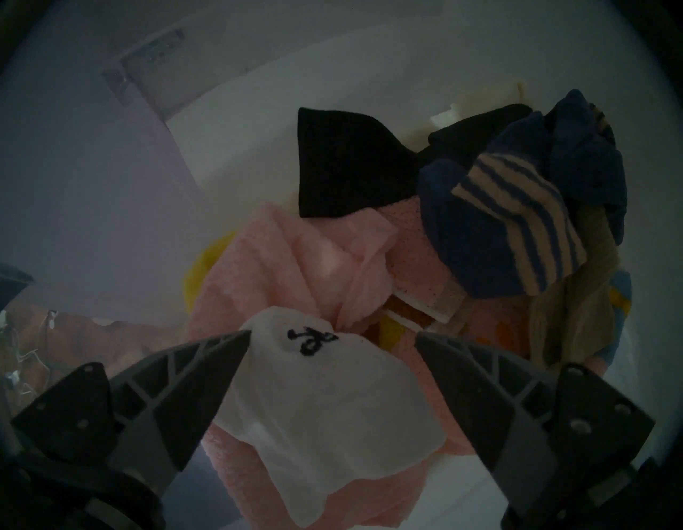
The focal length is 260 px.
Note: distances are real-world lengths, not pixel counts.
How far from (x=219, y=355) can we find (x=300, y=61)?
38.9cm

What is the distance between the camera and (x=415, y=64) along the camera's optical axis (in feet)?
1.077

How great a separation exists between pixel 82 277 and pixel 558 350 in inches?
17.67

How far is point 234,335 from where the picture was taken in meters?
0.097

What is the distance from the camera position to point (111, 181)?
10.67 inches

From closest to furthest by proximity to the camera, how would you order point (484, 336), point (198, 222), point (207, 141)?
point (484, 336)
point (198, 222)
point (207, 141)

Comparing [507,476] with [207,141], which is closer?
[507,476]

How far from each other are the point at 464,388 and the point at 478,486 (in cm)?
20.9

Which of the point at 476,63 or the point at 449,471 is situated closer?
the point at 449,471

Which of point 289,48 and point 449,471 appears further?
point 289,48

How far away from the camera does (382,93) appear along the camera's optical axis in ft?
1.016

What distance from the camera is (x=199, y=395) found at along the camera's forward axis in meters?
0.073

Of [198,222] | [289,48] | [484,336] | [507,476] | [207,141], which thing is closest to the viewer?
[507,476]

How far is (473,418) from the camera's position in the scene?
0.071 meters

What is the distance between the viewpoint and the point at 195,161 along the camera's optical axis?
27.9cm

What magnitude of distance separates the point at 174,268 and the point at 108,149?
0.658 ft

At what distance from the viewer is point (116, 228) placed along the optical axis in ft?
0.838

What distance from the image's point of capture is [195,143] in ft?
0.939

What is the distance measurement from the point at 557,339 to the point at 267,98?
0.383 meters

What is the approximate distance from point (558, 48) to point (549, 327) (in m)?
0.477

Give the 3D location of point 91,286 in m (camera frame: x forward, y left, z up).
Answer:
(0.235, 0.263, -0.028)

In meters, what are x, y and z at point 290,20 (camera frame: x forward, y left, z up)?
(0.290, 0.061, 0.311)

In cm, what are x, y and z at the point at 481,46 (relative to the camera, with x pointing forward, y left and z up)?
(34.8, -23.1, 34.3)
